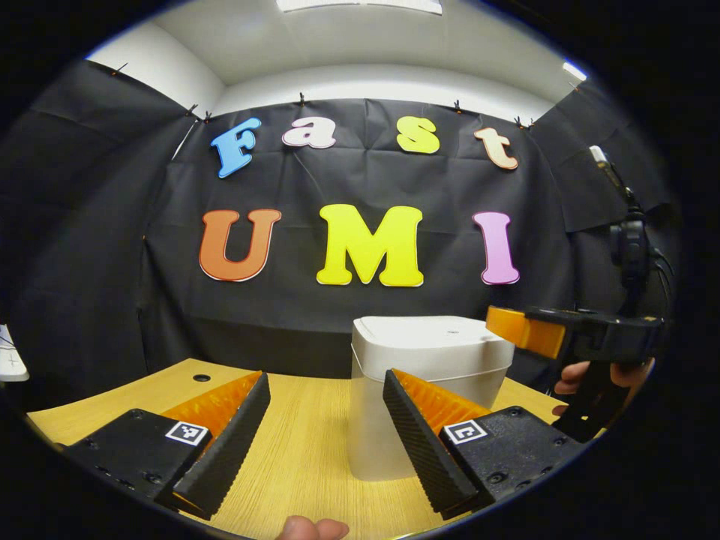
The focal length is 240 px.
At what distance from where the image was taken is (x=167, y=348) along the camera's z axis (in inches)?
23.00

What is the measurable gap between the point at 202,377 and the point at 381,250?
2.204ft

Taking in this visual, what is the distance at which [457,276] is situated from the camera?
72.5 centimetres

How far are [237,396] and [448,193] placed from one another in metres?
0.880

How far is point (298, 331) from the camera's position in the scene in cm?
64.1

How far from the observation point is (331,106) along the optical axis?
846 mm

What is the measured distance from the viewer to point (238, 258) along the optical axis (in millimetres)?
689

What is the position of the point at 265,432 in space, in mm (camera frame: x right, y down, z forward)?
(-161, 341, 319)

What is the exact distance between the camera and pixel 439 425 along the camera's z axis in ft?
0.271

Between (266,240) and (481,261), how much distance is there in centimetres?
70.9

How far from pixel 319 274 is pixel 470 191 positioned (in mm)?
648

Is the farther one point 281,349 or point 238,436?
point 281,349

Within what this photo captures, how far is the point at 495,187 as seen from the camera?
31.06 inches

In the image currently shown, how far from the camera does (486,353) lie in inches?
8.33

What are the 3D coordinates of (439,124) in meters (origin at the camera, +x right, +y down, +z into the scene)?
(0.382, -0.742, 0.852)

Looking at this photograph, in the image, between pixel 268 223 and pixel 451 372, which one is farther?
pixel 268 223
